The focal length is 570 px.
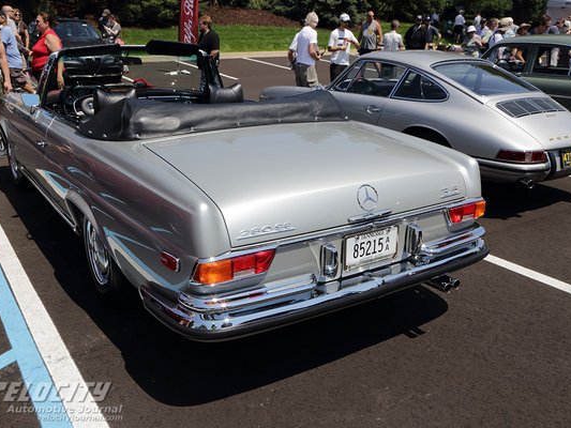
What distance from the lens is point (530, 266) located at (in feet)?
14.9

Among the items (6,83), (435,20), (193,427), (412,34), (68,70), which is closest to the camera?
(193,427)

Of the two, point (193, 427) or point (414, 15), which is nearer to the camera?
point (193, 427)

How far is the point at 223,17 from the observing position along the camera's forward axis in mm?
27650

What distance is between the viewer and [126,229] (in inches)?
119

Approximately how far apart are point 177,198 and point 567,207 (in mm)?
4942

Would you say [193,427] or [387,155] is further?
[387,155]

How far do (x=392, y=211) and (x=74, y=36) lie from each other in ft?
48.9

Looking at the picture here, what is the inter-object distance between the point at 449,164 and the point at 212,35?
828 cm

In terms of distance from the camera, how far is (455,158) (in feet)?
11.4

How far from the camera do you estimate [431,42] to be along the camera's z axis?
49.2 feet

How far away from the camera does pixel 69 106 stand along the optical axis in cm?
452

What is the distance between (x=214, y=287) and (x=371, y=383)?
1.04 metres

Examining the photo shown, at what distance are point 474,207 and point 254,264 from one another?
5.01 ft

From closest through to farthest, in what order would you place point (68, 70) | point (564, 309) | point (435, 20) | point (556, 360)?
point (556, 360), point (564, 309), point (68, 70), point (435, 20)

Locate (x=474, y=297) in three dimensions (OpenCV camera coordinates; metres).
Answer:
(1.32, 0.59, 3.99)

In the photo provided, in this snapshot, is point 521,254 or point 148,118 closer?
point 148,118

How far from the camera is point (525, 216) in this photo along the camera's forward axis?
19.0 feet

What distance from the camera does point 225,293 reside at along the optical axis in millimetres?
2638

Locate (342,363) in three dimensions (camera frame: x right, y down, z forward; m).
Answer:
(0.32, 0.84, 3.18)

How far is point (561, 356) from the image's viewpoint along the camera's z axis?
329 cm

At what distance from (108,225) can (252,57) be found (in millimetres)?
18562

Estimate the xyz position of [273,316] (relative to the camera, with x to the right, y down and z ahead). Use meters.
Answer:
(-0.06, 0.48, 2.68)
